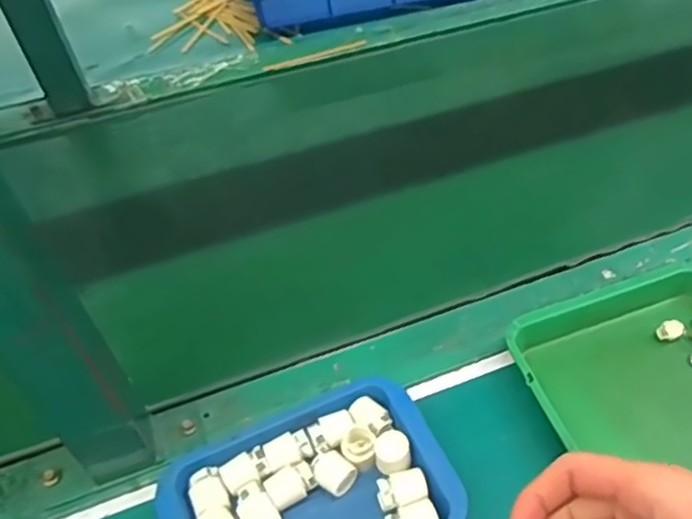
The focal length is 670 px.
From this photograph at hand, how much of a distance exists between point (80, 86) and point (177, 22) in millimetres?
179

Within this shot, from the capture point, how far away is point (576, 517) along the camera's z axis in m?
0.314

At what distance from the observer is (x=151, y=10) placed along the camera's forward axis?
849 millimetres

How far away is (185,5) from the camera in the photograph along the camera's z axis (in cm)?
85.1

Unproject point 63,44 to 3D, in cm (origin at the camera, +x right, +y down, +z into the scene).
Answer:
(-26.0, -20.0, 68.1)

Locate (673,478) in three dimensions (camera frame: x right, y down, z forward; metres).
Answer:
(0.147, 0.099, 0.281)

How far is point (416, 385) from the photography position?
44.8 centimetres

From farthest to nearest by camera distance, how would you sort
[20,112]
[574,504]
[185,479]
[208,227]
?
1. [20,112]
2. [208,227]
3. [185,479]
4. [574,504]

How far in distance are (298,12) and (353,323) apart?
0.379m

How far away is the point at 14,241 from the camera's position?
12.01 inches

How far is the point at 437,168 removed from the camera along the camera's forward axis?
0.661 metres

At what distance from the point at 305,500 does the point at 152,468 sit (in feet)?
0.334

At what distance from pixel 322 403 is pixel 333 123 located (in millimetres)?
317

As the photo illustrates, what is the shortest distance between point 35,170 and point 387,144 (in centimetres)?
32.4

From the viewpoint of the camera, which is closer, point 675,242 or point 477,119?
point 675,242

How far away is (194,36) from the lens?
80.6 centimetres

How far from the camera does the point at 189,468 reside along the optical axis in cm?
40.8

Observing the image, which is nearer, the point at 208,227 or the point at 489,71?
the point at 208,227

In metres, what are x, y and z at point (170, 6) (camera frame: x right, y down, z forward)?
(-0.204, -0.300, 0.850)

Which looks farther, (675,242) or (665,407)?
(675,242)

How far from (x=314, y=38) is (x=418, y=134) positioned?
0.693 feet

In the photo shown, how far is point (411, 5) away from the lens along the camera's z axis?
31.85 inches

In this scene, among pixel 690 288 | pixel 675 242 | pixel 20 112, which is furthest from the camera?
pixel 20 112
